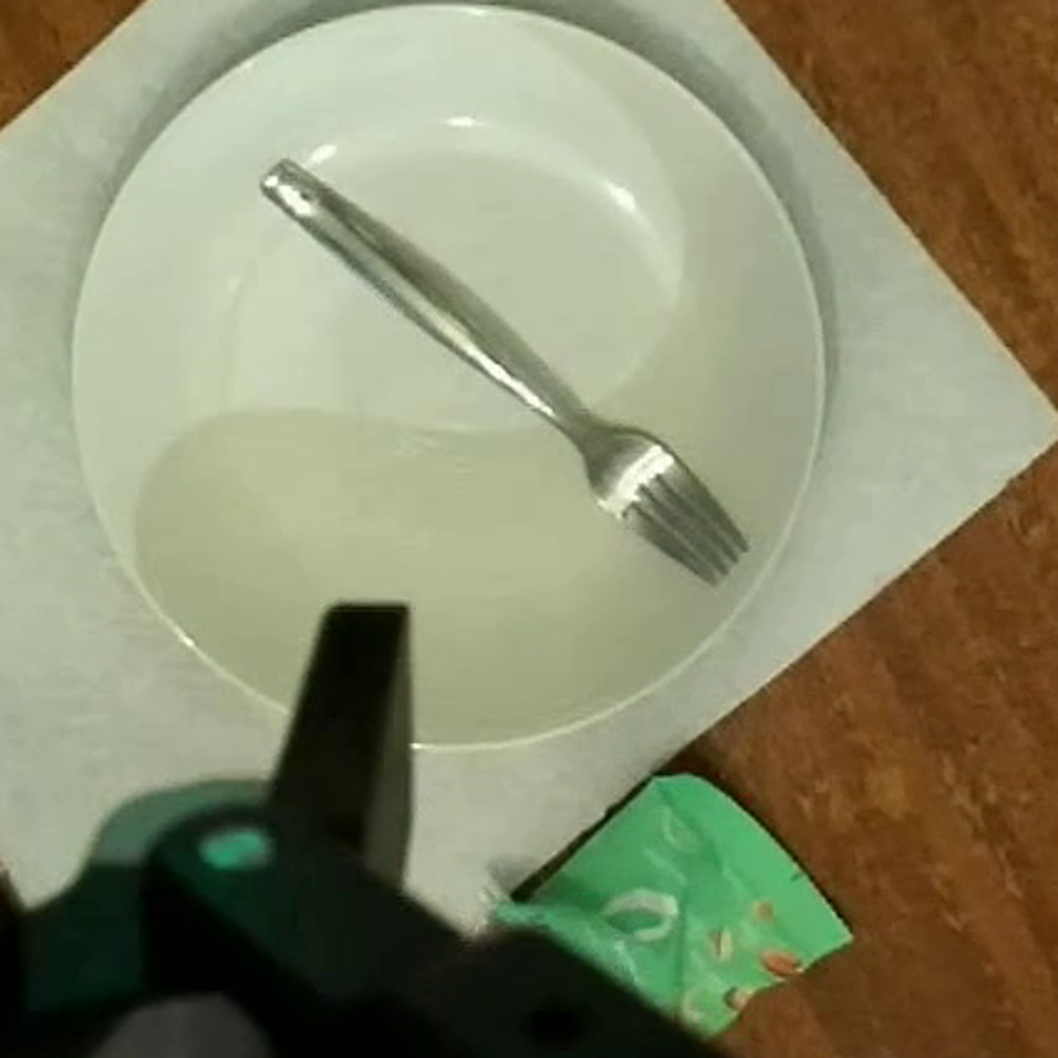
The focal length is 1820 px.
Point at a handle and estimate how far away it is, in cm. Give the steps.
Location: (442, 306)
Edges: (273, 171), (586, 422)
Size in the image = √((586 − 273)² + (422 − 171)²) = 401 px
True size ≈ 11.8 cm
Depth = focal length × true size / size in the image = 1820 × 11.8 / 401 = 53.6 cm
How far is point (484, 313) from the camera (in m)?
0.55
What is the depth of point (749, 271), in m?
0.54
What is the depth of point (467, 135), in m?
0.54
